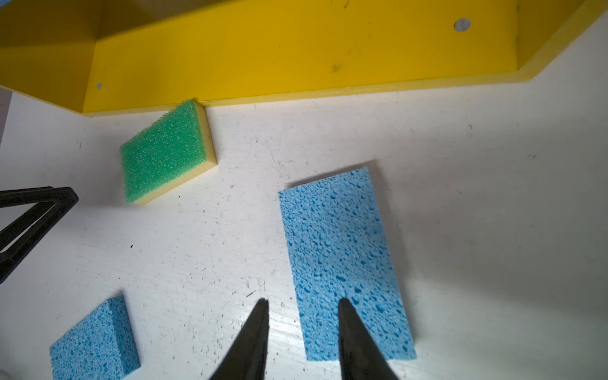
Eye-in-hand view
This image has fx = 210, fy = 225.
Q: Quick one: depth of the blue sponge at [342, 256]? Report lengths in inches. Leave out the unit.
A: 6.1
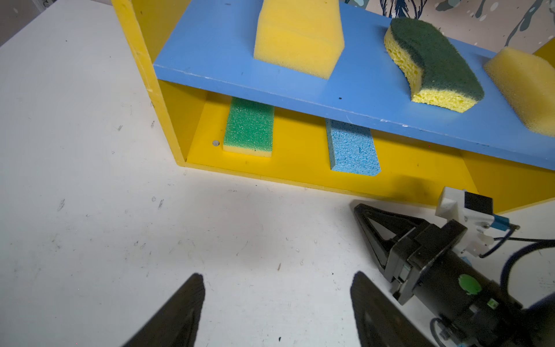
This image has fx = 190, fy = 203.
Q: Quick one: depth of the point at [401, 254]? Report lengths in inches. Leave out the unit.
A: 7.3
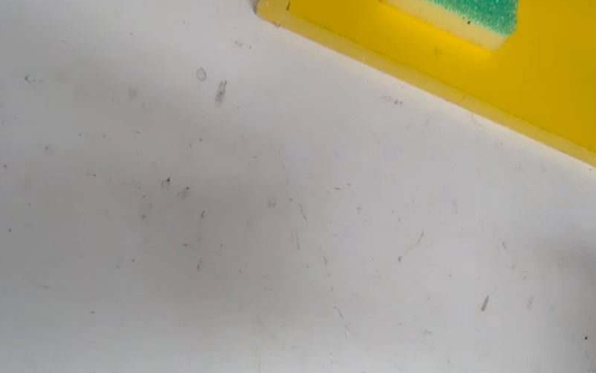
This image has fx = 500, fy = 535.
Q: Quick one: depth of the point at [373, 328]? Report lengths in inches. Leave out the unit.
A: 8.7
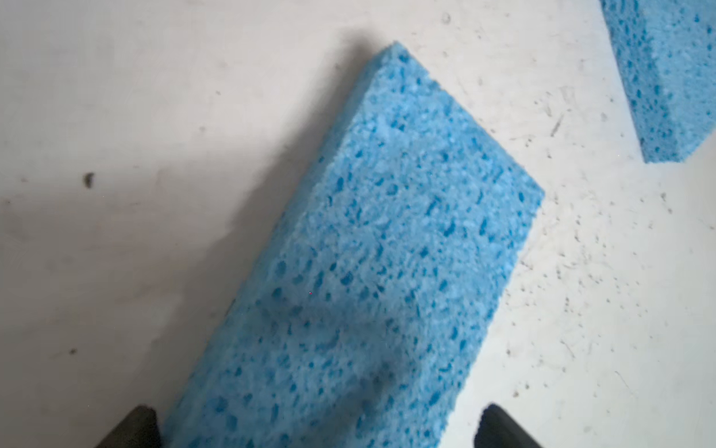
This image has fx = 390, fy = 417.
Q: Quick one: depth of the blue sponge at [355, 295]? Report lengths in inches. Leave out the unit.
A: 4.2
